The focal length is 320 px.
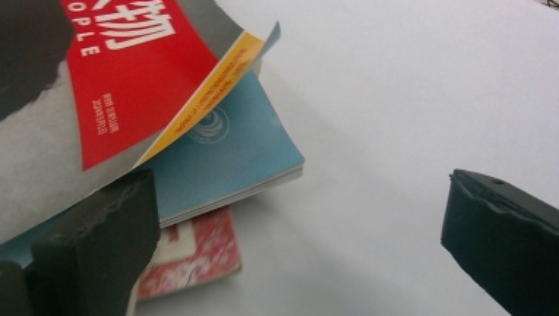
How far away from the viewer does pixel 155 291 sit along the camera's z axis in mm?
93

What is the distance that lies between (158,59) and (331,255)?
0.354 ft

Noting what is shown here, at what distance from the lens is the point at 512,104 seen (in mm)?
202

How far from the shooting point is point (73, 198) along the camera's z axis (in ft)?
0.27

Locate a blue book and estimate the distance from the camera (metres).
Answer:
[240, 157], 0.119 metres

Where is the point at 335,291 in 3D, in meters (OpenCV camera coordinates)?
(0.022, 0.053, 0.124)

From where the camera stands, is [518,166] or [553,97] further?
[553,97]

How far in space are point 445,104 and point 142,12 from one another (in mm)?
172

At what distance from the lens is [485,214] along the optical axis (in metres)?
0.07

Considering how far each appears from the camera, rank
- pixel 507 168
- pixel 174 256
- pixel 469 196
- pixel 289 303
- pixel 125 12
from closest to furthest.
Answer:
pixel 469 196
pixel 174 256
pixel 289 303
pixel 125 12
pixel 507 168

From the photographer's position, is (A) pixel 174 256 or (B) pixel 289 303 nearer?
(A) pixel 174 256

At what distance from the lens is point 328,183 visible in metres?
0.15

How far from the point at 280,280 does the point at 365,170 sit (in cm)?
6.8

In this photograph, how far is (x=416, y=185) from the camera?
0.517ft

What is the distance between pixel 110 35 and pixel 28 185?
0.07 m

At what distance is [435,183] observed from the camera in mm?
160

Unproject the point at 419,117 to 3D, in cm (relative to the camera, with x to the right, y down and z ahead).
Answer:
(7.9, -2.3, 18.2)

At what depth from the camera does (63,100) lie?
108mm
